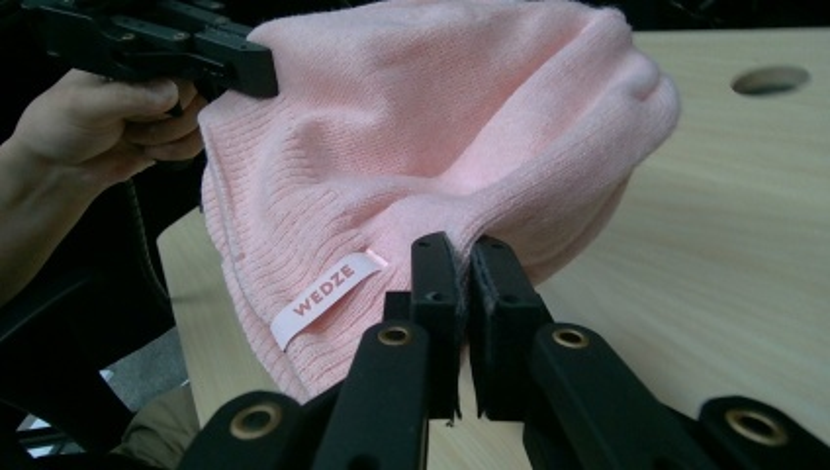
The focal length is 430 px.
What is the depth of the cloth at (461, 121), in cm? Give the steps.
Actual size ≈ 19.1 cm
Edge pixels: (218, 245), (631, 35)
Apparent size = √((631 - 218)² + (245 - 35)²) = 463 px
Depth = focal length × actual size / apparent size = 430 × 19.1 / 463 = 17.7 cm
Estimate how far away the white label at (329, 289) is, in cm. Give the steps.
Actual size ≈ 4.1 cm
Edge pixels: (274, 336), (373, 253)
Apparent size = √((373 - 274)² + (336 - 253)²) = 129 px
Depth = focal length × actual size / apparent size = 430 × 4.1 / 129 = 13.7 cm
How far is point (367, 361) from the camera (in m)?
0.063
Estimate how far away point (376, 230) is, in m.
0.151
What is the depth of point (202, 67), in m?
0.204
